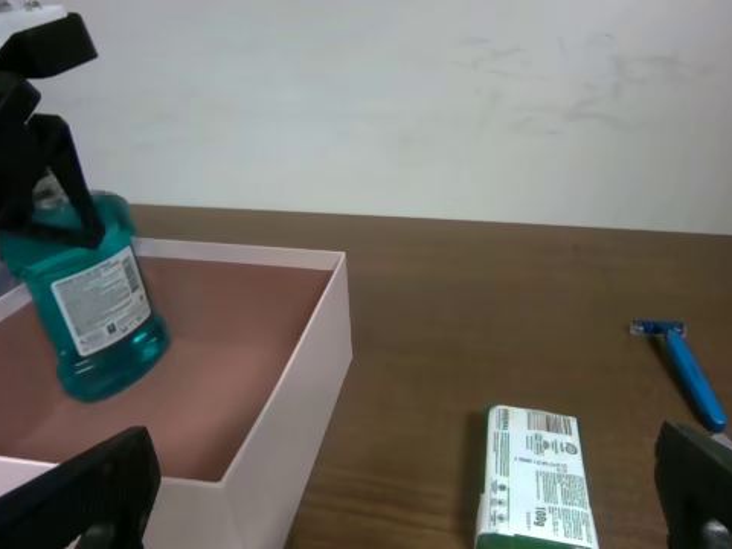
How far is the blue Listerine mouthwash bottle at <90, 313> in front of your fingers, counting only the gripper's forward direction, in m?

0.201 m

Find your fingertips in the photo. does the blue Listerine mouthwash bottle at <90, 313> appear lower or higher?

higher

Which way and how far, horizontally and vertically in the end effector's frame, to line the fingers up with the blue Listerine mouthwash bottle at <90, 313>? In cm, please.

left: 19.4 cm, down: 8.2 cm

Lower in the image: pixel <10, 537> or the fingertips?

pixel <10, 537>

